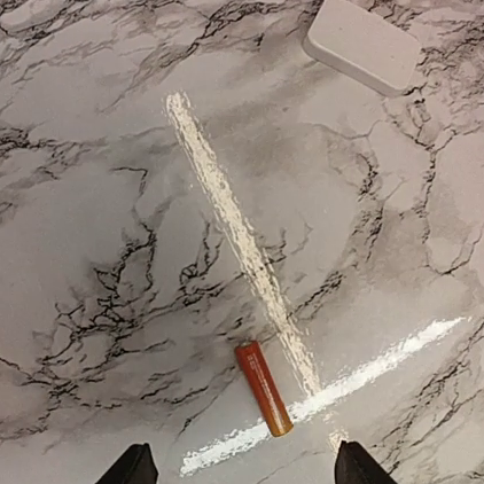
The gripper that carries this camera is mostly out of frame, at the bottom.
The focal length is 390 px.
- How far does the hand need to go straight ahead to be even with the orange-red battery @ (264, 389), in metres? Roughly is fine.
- 0.06 metres
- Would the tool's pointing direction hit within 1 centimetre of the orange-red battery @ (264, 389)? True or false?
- false
